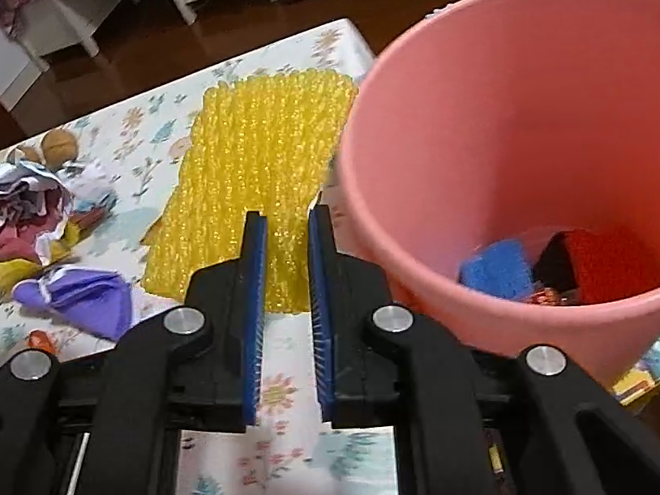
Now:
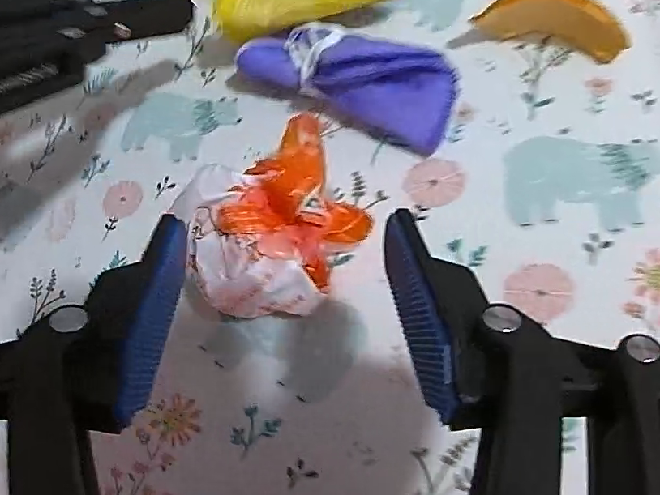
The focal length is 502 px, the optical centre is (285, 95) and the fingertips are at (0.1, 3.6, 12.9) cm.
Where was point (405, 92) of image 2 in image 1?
[99, 304]
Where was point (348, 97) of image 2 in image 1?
[71, 313]
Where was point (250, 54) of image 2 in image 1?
[18, 291]
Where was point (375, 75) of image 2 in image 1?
[80, 296]
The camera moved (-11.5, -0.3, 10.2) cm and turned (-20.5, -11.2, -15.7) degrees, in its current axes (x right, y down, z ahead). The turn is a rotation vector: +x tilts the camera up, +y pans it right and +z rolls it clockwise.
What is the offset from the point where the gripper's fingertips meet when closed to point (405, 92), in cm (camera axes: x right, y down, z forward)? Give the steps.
In image 1: (99, 304)
Lens distortion: too large to triangulate
Estimated depth ≈ 19.2 cm
Right of the camera = (x − centre x) × depth / focal length = (405 − 285) × 19.2 / 502 = 4.6 cm
Down from the camera = (y − centre y) × depth / focal length = (92 − 95) × 19.2 / 502 = -0.1 cm
Offset = (right, down, depth) − fingertips = (4.6, -0.1, 19.2) − (0.1, 3.6, 12.9) = (4.5, -3.7, 6.3) cm
Between the fingers? no
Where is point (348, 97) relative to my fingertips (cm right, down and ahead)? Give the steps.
In image 1: (71, 313)
Lens distortion: too large to triangulate
Estimated depth ≈ 20.3 cm
Right of the camera = (x − centre x) × depth / focal length = (348 − 285) × 20.3 / 502 = 2.5 cm
Down from the camera = (y − centre y) × depth / focal length = (97 − 95) × 20.3 / 502 = 0.1 cm
Offset = (right, down, depth) − fingertips = (2.5, 0.1, 20.3) − (0.1, 3.6, 12.9) = (2.4, -3.5, 7.4) cm
Between the fingers? no
